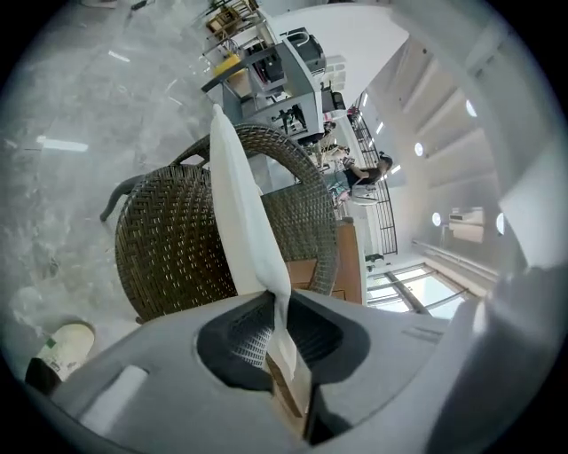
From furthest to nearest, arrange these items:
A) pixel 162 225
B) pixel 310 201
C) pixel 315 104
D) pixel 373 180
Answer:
pixel 373 180, pixel 315 104, pixel 310 201, pixel 162 225

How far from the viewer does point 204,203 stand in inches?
11.01

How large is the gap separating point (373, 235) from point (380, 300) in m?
3.064

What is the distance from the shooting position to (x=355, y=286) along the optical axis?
527mm

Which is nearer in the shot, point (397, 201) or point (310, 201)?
point (310, 201)

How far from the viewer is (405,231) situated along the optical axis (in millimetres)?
4874

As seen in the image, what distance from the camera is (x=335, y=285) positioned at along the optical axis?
21.73 inches

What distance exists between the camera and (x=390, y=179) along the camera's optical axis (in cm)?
512.5

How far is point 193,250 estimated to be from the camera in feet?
0.799

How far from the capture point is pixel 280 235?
49.9cm

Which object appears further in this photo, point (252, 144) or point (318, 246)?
point (318, 246)

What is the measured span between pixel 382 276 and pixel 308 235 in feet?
18.477

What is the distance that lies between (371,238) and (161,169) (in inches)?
267.60

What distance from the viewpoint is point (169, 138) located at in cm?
53.5

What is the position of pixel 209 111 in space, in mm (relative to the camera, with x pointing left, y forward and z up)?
(613, 830, 953)

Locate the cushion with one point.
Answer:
[235, 205]

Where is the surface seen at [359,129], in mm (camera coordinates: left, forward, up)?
(-3928, 5357, 4882)

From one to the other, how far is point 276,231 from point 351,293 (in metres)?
0.450
